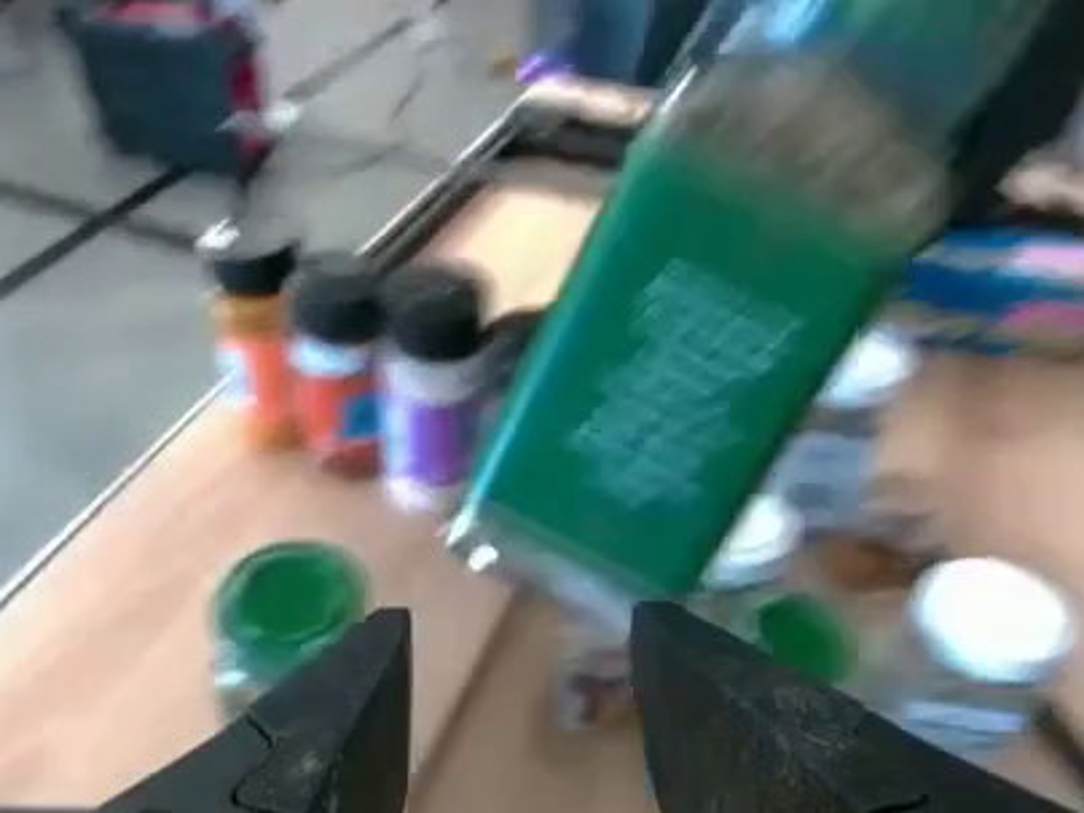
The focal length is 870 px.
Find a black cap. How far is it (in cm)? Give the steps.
Position in the image: (433, 293)
Endpoints: (387, 313), (481, 313)
Span in the image = 481 - 387 = 94 px
True span ~ 3.7 cm
Distance = focal length * true span / span in the image = 870 * 3.7 / 94 = 34.2 cm
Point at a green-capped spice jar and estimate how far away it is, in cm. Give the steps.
Position in the image: (288, 599)
Endpoints: (218, 652), (347, 556)
Span in the image = sqrt((347 - 218)**2 + (652 - 556)**2) = 161 px
True span ~ 4.5 cm
Distance = focal length * true span / span in the image = 870 * 4.5 / 161 = 24.3 cm
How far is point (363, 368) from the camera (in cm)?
37.8
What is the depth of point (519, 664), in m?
0.404
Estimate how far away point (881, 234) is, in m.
0.113
